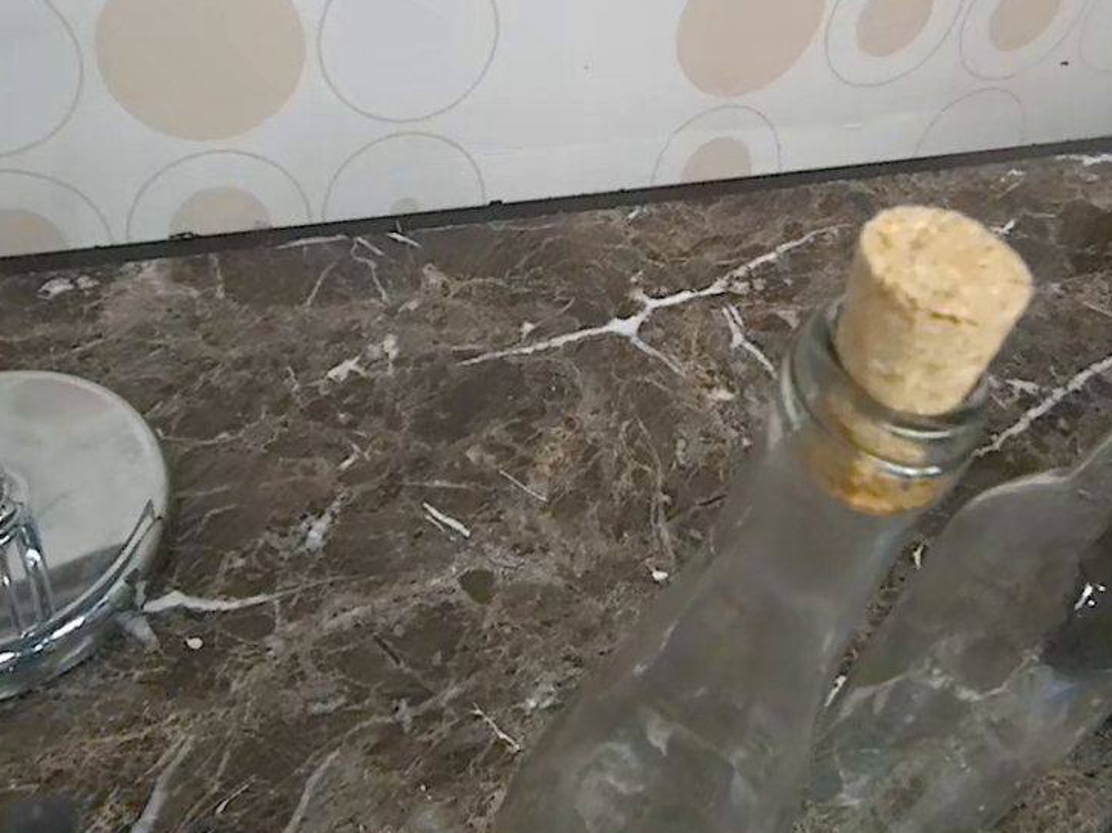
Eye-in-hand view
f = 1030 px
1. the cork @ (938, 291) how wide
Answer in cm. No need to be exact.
2 centimetres or so.
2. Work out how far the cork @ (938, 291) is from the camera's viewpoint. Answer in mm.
The camera is 129 millimetres from the cork @ (938, 291).
